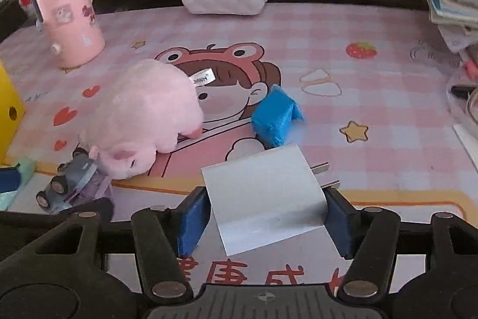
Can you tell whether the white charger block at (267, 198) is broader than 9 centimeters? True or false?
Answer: False.
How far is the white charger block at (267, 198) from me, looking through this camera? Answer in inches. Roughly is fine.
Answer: About 5 inches.
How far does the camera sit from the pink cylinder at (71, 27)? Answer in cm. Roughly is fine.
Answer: Approximately 38 centimeters.
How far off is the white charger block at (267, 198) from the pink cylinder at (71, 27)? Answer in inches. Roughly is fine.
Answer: Looks like 16 inches.
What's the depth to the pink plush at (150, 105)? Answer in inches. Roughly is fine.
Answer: Its depth is about 9 inches.
